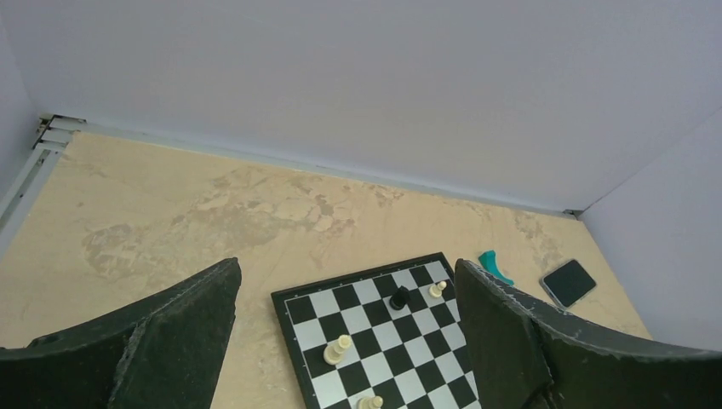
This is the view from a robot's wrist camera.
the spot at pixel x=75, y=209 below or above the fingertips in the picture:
above
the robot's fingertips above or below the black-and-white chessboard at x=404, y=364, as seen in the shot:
above
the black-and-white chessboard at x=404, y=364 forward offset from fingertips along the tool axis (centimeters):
9.2
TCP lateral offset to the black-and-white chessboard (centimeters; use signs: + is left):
-6.1
